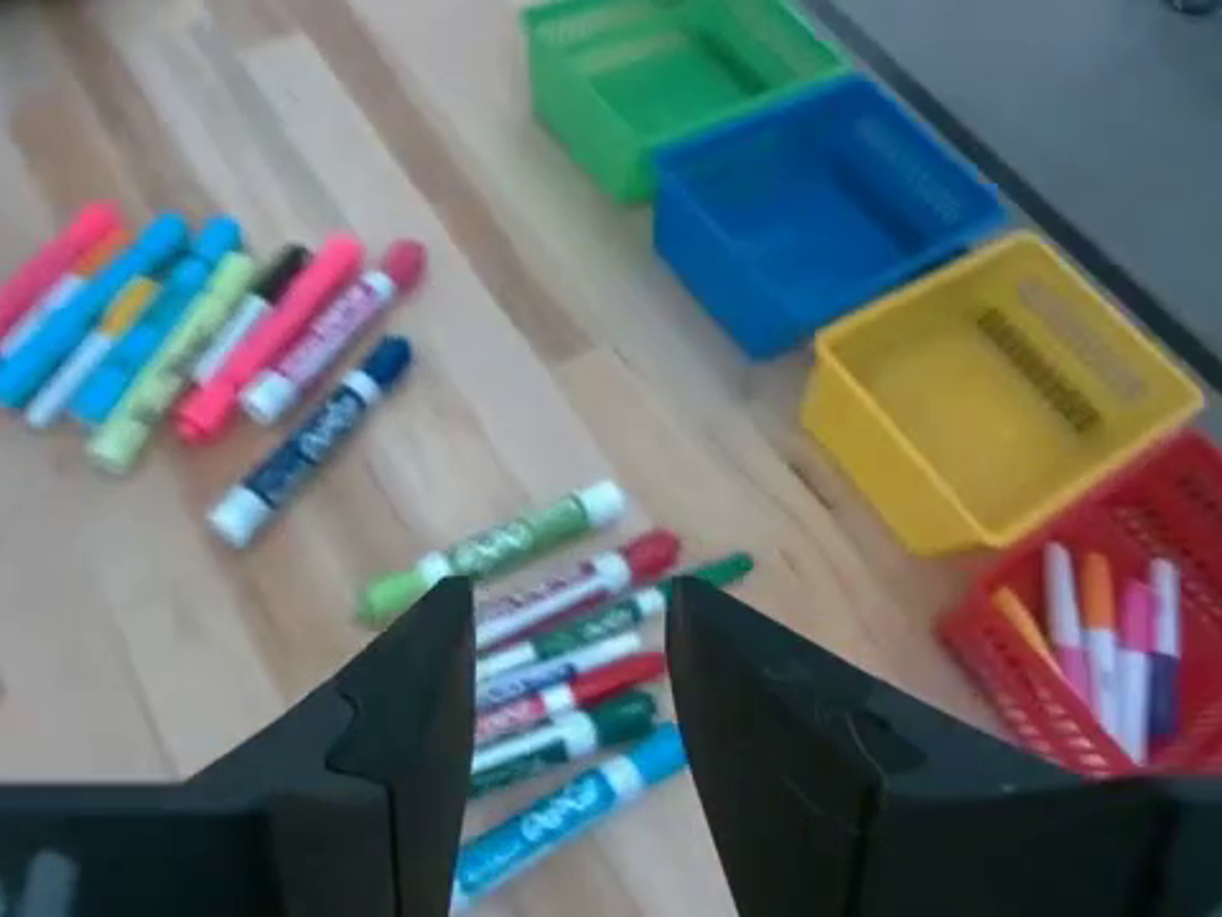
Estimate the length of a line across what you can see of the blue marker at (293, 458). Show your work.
True span ~ 12.0 cm
Endpoints: (220, 536), (405, 340)
Span in pixels = sqrt((405 - 220)**2 + (536 - 340)**2) = 270 px
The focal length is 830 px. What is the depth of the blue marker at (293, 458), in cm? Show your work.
Distance from the camera = focal length * true span / span in pixels = 830 * 12.0 / 270 = 36.9 cm
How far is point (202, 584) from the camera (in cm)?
33.6
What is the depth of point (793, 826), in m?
0.07
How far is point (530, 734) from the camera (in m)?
0.31
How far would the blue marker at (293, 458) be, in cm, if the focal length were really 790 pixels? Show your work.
Distance from the camera = focal length * true span / span in pixels = 790 * 12.0 / 270 = 35.1 cm
